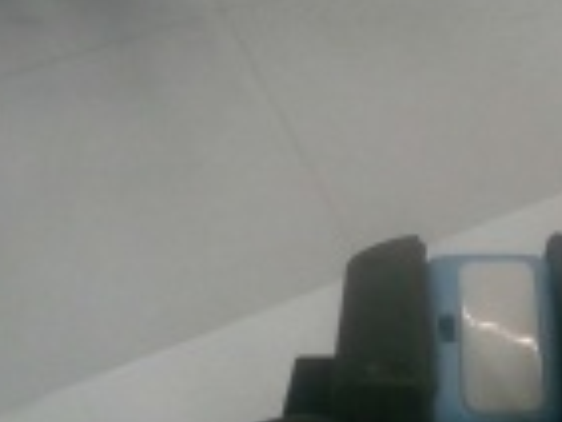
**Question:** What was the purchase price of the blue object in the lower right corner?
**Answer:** The photo does not show its price.

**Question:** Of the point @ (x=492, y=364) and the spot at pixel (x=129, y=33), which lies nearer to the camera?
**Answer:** the point @ (x=492, y=364)

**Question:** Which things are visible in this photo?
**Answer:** Black gripper fingers, a blue object with a pale panel, and a grey and white surface

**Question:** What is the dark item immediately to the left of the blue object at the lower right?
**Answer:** A black gripper finger

